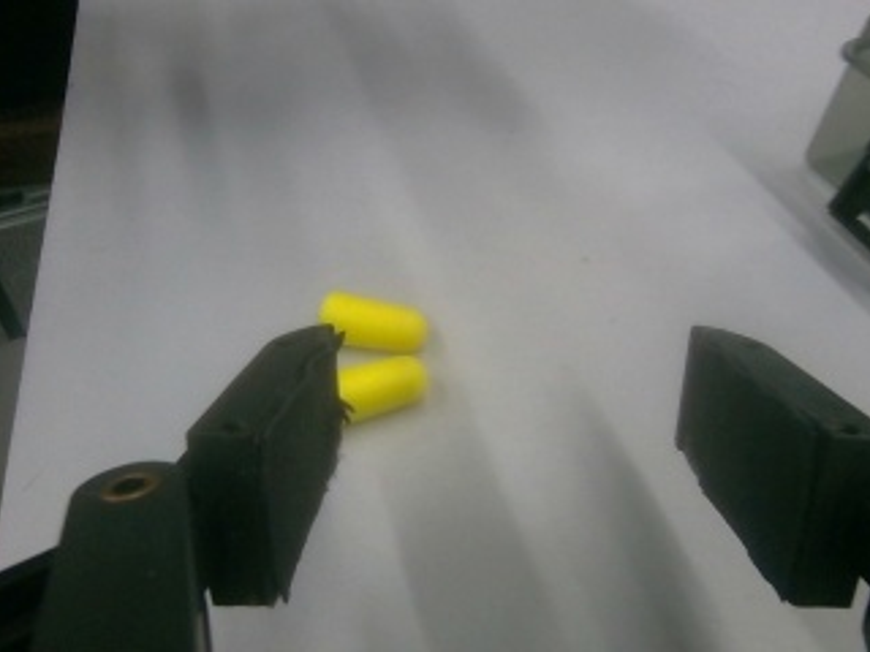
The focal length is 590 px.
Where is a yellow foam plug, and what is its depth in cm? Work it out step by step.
Position in the image: (384, 384)
Edge pixels: (378, 362), (390, 412)
Size in pixels = sqrt((390 - 378)^2 + (412 - 362)^2) = 51 px
True size ≈ 1.1 cm
Depth = focal length * true size / size in pixels = 590 * 1.1 / 51 = 12.7 cm
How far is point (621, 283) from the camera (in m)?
0.153
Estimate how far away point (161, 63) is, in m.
0.230
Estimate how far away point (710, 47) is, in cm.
22.0
